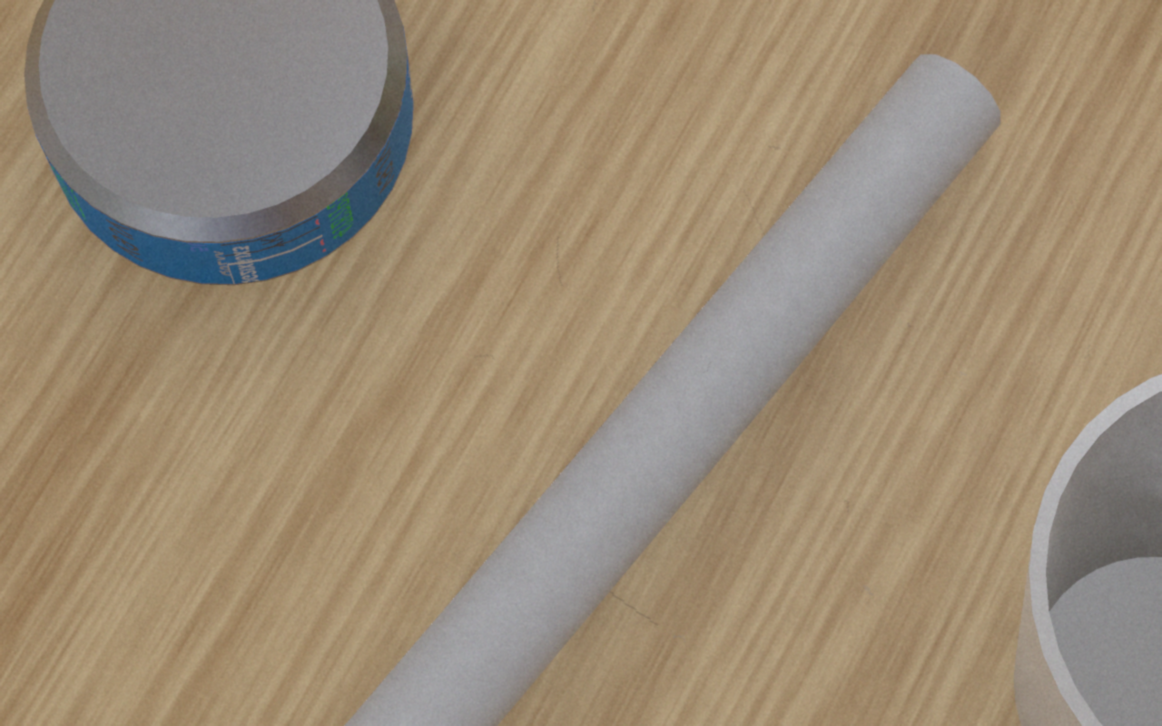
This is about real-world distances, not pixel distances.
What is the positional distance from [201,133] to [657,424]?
4.65 inches

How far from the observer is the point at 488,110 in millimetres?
585

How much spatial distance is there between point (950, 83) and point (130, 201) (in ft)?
0.604

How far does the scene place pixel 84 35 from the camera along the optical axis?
0.551 metres

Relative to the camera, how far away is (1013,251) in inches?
22.64

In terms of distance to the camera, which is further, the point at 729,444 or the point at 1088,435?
the point at 729,444

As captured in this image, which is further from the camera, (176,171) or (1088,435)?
(176,171)

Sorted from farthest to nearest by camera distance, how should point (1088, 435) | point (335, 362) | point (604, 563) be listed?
point (335, 362) > point (604, 563) > point (1088, 435)

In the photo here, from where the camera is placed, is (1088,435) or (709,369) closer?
(1088,435)

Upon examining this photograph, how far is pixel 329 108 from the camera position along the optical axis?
54.6cm

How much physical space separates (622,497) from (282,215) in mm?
96

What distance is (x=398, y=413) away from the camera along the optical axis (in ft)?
1.840

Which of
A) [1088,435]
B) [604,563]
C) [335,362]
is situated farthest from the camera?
[335,362]

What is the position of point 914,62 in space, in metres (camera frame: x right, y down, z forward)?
(0.076, -0.069, 0.570)

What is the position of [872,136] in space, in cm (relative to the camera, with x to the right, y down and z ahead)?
(6.5, -5.1, 55.8)

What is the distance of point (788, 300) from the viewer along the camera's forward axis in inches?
21.40

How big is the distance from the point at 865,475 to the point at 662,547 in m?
0.049

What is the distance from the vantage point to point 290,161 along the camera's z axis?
542 mm

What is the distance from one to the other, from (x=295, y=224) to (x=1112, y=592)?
0.643 feet

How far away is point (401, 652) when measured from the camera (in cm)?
54.3

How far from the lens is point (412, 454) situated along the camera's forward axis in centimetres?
55.8

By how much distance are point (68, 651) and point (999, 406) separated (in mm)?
214

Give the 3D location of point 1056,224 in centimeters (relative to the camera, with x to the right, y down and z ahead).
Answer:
(11.0, -3.2, 57.7)
